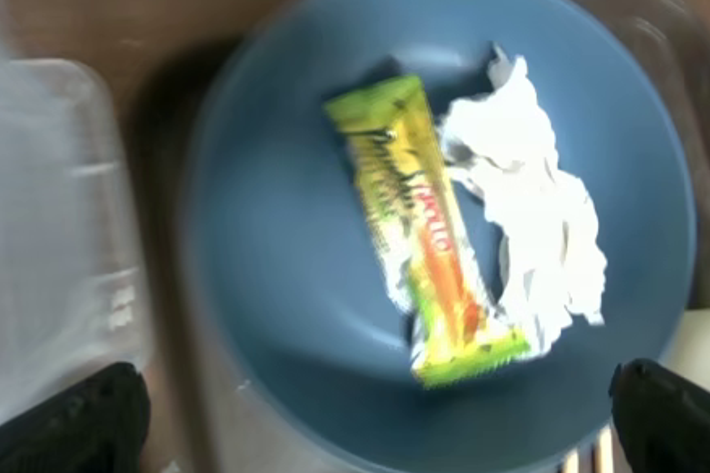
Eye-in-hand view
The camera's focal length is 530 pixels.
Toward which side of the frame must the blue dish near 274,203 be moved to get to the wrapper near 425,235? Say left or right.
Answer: right
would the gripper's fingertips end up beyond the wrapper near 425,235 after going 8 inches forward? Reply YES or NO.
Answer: YES
